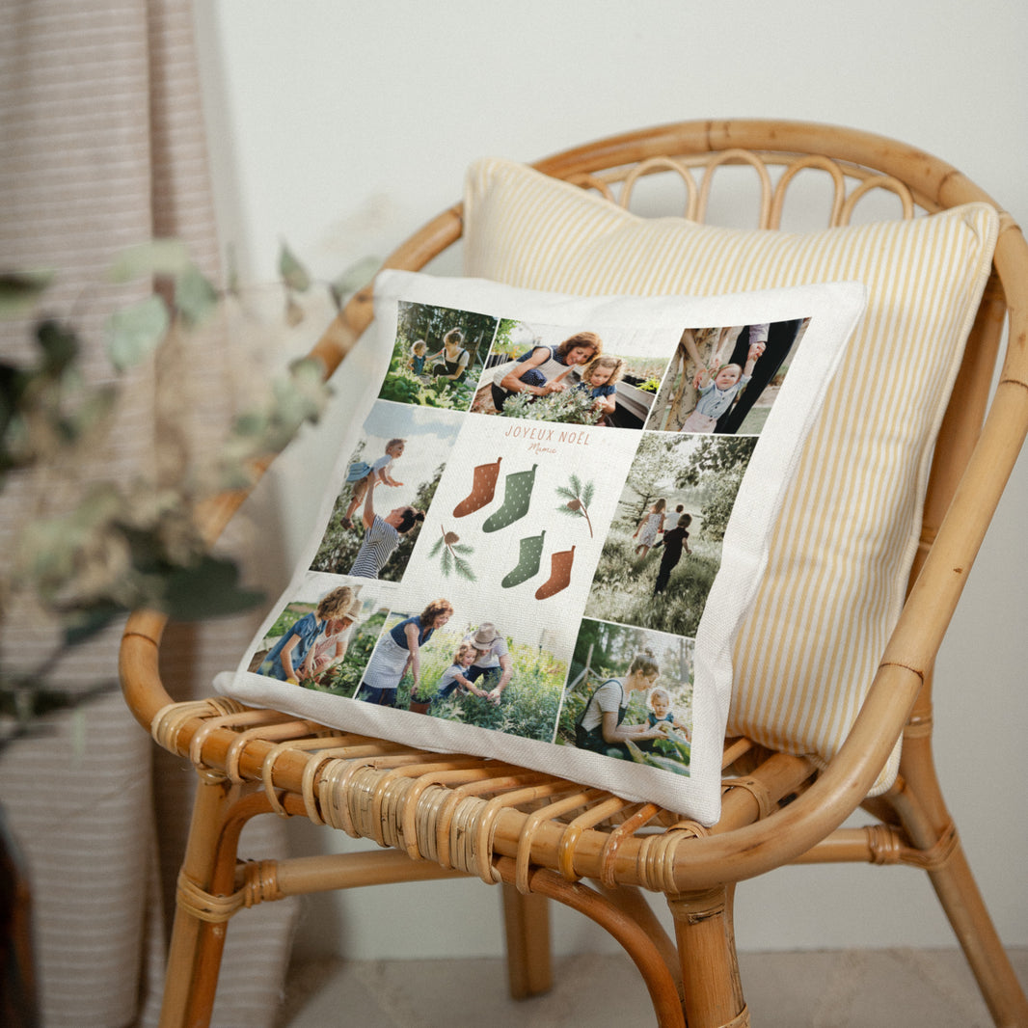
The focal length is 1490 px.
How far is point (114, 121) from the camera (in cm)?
135.5
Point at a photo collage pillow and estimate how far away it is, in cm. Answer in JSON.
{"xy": [550, 527], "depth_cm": 106.7}
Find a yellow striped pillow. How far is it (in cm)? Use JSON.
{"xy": [844, 442], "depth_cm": 115.4}
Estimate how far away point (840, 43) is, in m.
1.463
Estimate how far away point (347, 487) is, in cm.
117.8
